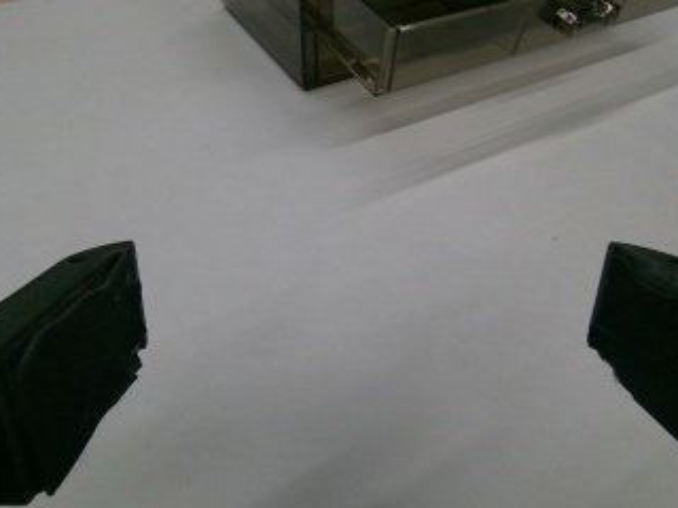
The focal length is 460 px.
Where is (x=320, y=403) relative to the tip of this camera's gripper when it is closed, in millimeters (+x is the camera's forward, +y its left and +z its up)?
(31, 15, -40)

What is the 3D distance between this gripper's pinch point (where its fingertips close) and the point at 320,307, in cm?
5.8

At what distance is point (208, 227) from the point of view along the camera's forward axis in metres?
0.192

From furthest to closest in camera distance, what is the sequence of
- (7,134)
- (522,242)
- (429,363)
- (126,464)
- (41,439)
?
(7,134) → (522,242) → (429,363) → (126,464) → (41,439)

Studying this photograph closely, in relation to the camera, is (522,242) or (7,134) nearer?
(522,242)

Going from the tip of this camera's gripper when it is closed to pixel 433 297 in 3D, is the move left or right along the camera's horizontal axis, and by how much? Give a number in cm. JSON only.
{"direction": "right", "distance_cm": 2.6}

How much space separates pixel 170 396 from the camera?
145 millimetres

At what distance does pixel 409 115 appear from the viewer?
0.246 meters

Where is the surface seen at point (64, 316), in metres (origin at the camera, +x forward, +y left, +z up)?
(0.067, 0.040, -0.009)

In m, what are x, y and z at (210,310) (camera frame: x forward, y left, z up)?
(0.166, 0.046, -0.020)

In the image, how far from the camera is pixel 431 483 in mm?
130

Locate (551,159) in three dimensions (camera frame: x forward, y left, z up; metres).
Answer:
(0.225, -0.104, 0.046)

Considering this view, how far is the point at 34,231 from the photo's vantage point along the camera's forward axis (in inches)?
7.44

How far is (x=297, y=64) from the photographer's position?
25.2 cm

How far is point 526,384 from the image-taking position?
0.494 ft

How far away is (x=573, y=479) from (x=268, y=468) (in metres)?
0.088

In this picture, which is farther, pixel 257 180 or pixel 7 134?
pixel 7 134

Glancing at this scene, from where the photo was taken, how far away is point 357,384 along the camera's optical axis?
14.9 centimetres

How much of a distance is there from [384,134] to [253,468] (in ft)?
0.549

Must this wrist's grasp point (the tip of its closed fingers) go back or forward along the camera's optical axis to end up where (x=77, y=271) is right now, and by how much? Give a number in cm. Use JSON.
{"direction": "back", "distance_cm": 3.7}

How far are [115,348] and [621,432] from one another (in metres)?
0.145

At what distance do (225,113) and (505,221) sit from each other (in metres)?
0.153

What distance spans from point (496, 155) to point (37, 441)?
216 millimetres

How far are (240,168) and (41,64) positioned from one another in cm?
16.5

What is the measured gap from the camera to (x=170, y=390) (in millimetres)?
147

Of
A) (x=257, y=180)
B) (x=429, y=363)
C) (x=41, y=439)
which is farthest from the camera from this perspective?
(x=257, y=180)

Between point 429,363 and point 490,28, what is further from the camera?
point 490,28
